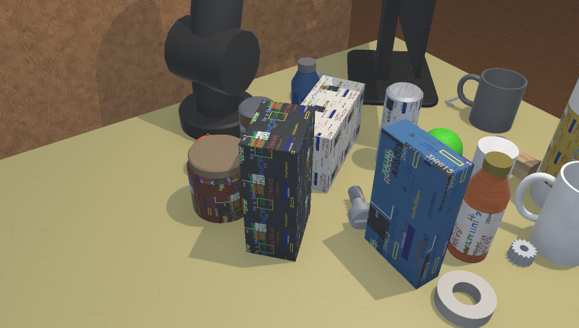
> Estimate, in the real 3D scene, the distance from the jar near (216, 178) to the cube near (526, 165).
46.6 centimeters
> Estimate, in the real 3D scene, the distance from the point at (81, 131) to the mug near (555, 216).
87.8 centimeters
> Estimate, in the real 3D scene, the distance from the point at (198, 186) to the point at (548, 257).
46.0 centimeters
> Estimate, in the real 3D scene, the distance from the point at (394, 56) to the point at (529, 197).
45.6 centimeters
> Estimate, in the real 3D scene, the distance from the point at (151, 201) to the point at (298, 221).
24.0 centimeters
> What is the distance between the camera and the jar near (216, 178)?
60.6 centimeters
